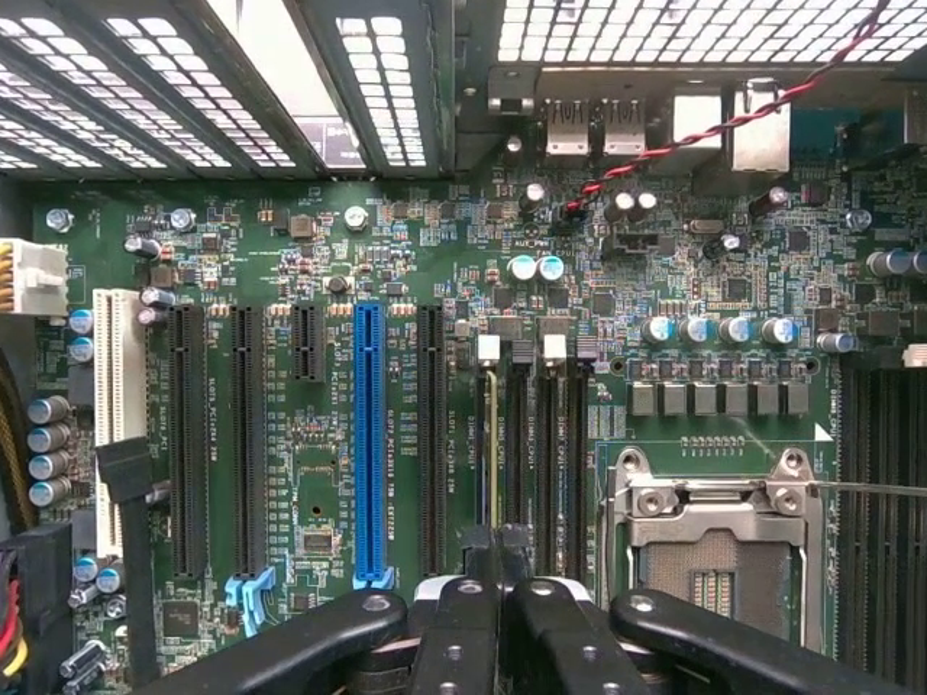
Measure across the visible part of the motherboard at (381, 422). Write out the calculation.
Actual size ≈ 26.5 cm
Opposite edges: (65, 439), (841, 398)
Size in the image = √((841 − 65)² + (439 − 398)²) = 777 px
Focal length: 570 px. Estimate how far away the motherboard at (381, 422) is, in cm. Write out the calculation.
Depth = focal length × actual size / size in the image = 570 × 26.5 / 777 = 19.4 cm
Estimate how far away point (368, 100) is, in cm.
13.1
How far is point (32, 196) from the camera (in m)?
0.190
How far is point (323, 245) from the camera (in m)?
0.192
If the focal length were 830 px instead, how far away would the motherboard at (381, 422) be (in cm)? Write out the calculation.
Depth = focal length × actual size / size in the image = 830 × 26.5 / 777 = 28.3 cm
